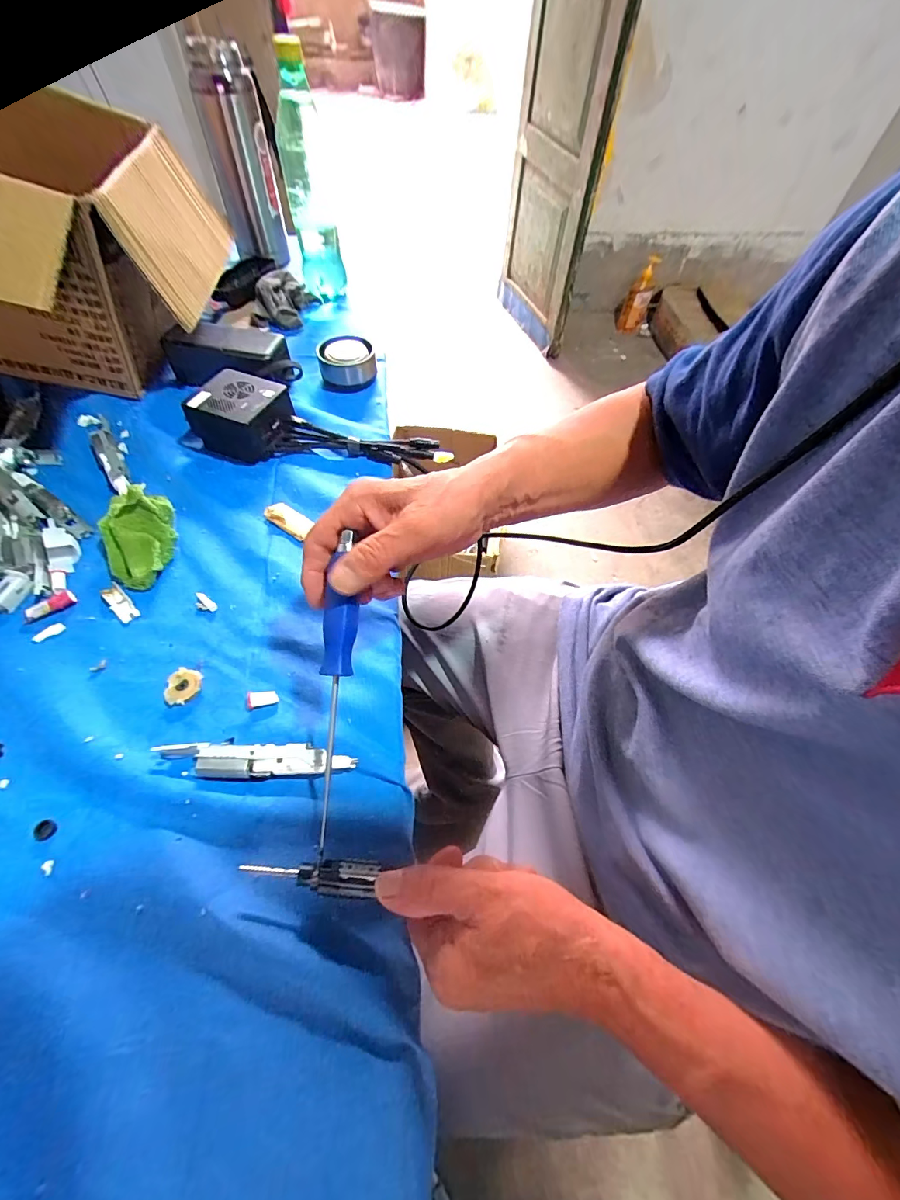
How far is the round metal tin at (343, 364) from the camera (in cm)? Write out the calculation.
Edge pixels: (318, 364), (376, 364)
Real size: about 7.2 cm
Size in pixels = 376 - 318 = 58 px
Focal length: about 440 px
Depth = focal length * real size / size in pixels = 440 * 7.2 / 58 = 54.6 cm
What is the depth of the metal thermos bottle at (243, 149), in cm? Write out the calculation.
Edge pixels: (211, 36), (268, 259)
Real size: about 34.4 cm
Size in pixels = sqrt((268 - 211)^2 + (259 - 36)^2) = 230 px
Depth = focal length * real size / size in pixels = 440 * 34.4 / 230 = 65.8 cm
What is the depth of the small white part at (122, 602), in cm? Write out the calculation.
Edge pixels: (106, 588), (132, 621)
Real size: about 3.4 cm
Size in pixels = sqrt((132 - 106)^2 + (621 - 588)^2) = 42 px
Depth = focal length * real size / size in pixels = 440 * 3.4 / 42 = 35.6 cm
